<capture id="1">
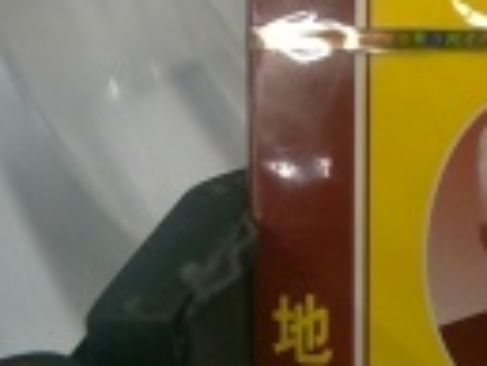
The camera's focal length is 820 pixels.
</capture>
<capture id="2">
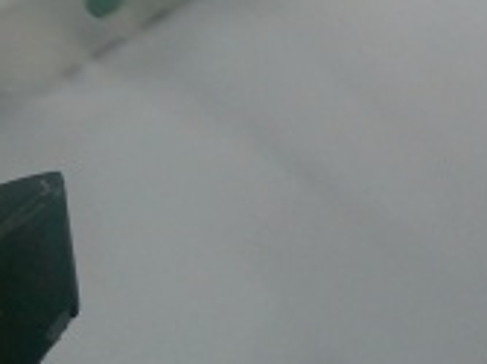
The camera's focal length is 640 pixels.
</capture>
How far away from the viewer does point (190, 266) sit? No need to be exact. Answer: Point (190, 266) has a depth from the camera of 9 in.
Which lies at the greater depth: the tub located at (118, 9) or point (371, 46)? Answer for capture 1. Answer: From the camera's viewpoint, the farther of the tub located at (118, 9) and point (371, 46) is the tub located at (118, 9).
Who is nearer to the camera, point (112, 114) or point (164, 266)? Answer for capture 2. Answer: In the comparison between point (112, 114) and point (164, 266), the closer to the camera is point (164, 266).
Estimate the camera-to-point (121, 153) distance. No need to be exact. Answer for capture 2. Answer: Seen from the camera, point (121, 153) lies at a depth of 11 in.
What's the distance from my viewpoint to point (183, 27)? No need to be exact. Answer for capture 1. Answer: The camera is separated from point (183, 27) by 15 in.
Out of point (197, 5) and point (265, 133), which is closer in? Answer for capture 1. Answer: For point (197, 5) versus point (265, 133), closer to the camera is point (265, 133).
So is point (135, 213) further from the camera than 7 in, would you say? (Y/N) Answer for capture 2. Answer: Y
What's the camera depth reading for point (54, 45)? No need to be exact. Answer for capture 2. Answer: Relative to the camera, point (54, 45) sits at a depth of 11 in.
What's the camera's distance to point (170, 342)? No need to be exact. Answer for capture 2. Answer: The estimated depth of point (170, 342) from the camera is 9 in.
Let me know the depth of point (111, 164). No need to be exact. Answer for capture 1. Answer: The camera sees point (111, 164) at a depth of 14 in.
